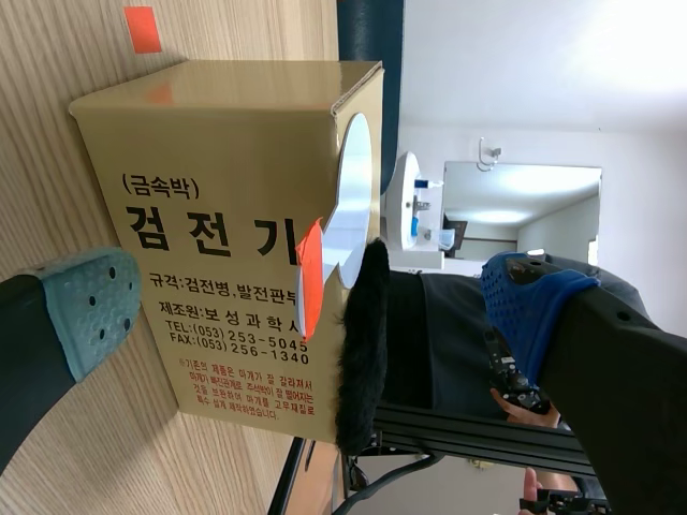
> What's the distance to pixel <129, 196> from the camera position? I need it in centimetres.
Approximately 15.9 centimetres.
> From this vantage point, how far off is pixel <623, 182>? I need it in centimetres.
241.7 centimetres from the camera.
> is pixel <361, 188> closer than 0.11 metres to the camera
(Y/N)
N.
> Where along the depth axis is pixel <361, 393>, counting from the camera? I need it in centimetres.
The depth is 18.8 centimetres.
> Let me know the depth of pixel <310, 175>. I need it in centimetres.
It's roughly 13.7 centimetres from the lens.
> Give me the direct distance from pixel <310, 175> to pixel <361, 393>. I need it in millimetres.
About 103 millimetres, straight-line.
